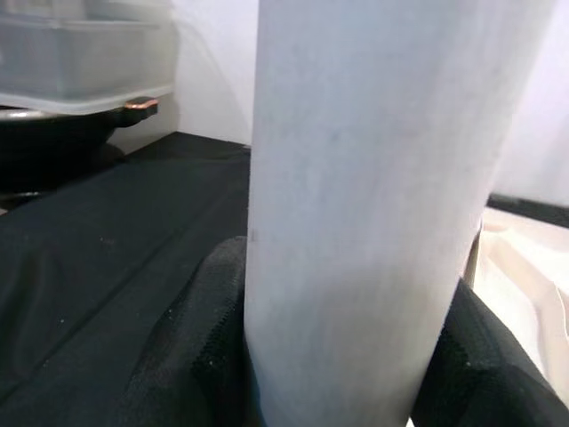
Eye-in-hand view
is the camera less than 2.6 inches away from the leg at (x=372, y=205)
yep
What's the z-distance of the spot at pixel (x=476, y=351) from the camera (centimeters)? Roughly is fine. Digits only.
6
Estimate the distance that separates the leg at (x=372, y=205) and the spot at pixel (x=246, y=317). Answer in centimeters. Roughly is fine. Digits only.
3
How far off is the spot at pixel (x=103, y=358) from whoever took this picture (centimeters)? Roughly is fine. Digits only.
23
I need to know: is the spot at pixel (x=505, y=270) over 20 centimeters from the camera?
yep
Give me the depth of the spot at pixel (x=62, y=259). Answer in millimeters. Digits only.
301
